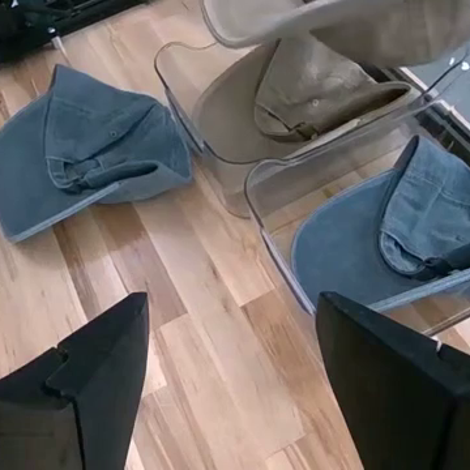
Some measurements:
<question>Suppose two copies of the stitched brim at 30,204 slid sideways at the same speed in opposite directions. Which way, left or right, is the one that exits the photo first going?</question>
<answer>left</answer>
<question>Suppose someone nudged the stitched brim at 30,204 farther from the gripper. In the camera's view, would it shift left or right?</question>
<answer>left</answer>
